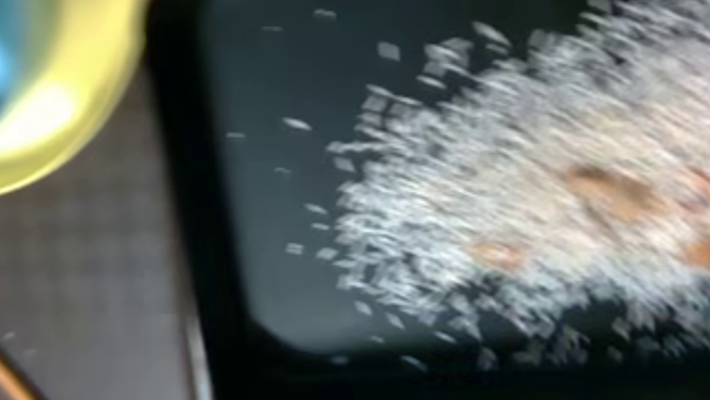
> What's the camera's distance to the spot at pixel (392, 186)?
28.7 cm.
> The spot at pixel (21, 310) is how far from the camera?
31.3 cm.
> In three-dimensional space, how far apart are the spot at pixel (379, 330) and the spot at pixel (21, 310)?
16.3 cm.
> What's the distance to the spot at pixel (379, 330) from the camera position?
30.2 cm.
